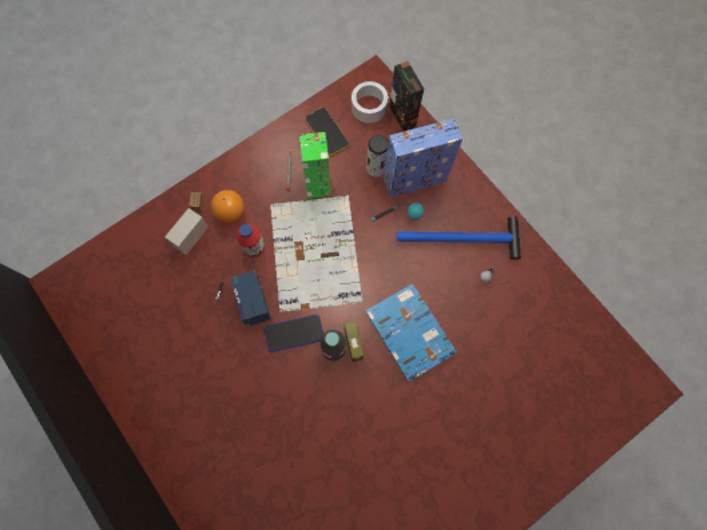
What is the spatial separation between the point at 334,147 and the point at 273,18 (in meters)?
1.237

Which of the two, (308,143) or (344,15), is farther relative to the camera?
(344,15)

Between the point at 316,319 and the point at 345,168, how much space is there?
0.427 m

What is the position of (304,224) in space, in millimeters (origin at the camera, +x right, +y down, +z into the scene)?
(-131, -106, 1485)

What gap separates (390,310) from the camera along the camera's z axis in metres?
1.404

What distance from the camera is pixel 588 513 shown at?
188.6 centimetres

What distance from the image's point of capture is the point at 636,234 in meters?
2.188

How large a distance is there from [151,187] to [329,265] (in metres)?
1.115

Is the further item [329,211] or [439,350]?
[329,211]

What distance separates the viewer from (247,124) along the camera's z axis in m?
2.315

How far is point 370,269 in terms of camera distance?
57.11 inches

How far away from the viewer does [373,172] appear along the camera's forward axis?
150.4 centimetres

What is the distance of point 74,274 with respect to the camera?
143.7 centimetres

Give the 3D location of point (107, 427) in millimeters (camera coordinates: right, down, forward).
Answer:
(-561, 372, 1260)

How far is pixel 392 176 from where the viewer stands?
140.9 centimetres

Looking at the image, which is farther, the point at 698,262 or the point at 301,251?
the point at 698,262

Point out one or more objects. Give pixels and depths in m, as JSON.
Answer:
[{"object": "box", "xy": [421, 156], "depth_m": 1.336}, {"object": "hammer", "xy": [471, 236], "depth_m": 1.453}, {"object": "bottle", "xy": [250, 240], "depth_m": 1.365}, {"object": "block", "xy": [186, 231], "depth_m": 1.401}]

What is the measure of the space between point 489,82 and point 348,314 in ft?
4.736
